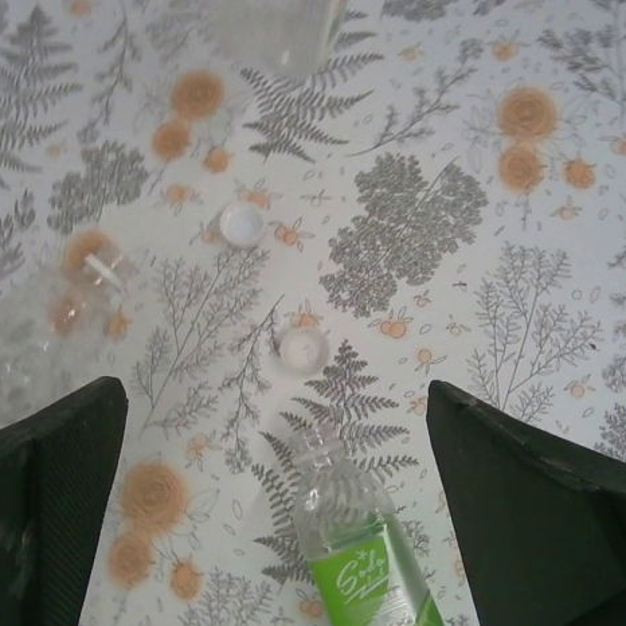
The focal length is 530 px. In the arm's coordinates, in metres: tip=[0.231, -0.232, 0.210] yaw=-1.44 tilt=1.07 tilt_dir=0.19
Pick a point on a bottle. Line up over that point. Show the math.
Bottle: pixel (376, 598)
Where the gripper would land: (310, 412)
Gap right in the image ≈ 0.036 m
Gap up in the image ≈ -0.096 m
Image right, in the arm's axes = (cos(yaw), sin(yaw)) = (cos(-1.44), sin(-1.44)) = (0.130, -0.991)
Image up, in the arm's axes = (-sin(yaw), cos(yaw)) = (0.991, 0.130)
Move = gap right × image right + gap up × image up = 0.036 × (0.130, -0.991) + (-0.096) × (0.991, 0.130) = (-0.090, -0.048) m
Goal = tip + move = (0.231, -0.232) + (-0.090, -0.048) = (0.141, -0.280) m
Distance to move = √((-0.090)² + (-0.048)²) = 0.102 m
Lined up already (within 0.02 m)? 0.102 ≥ 0.02, so no
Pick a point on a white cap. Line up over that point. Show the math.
White cap: pixel (242, 222)
Where the gripper would land: (310, 412)
Gap right in the image ≈ -0.045 m
Gap up in the image ≈ 0.128 m
Image right, in the arm's axes = (cos(yaw), sin(yaw)) = (cos(-1.44), sin(-1.44)) = (0.130, -0.991)
Image up, in the arm's axes = (-sin(yaw), cos(yaw)) = (0.991, 0.130)
Move = gap right × image right + gap up × image up = -0.045 × (0.130, -0.991) + 0.128 × (0.991, 0.130) = (0.121, 0.061) m
Goal = tip + move = (0.231, -0.232) + (0.121, 0.061) = (0.352, -0.171) m
Distance to move = √(0.121² + 0.061²) = 0.136 m
Lined up already (within 0.02 m)? 0.136 ≥ 0.02, so no
